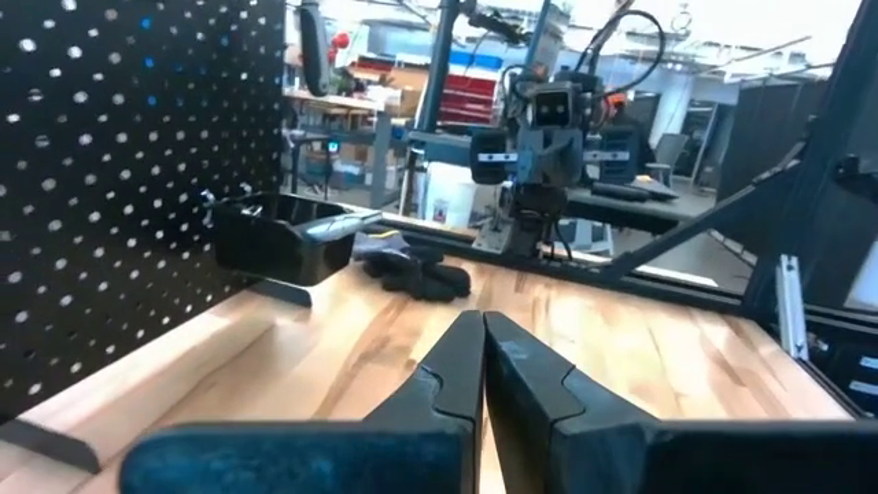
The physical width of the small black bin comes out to twelve centimetres.
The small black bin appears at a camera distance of thirty-six centimetres.
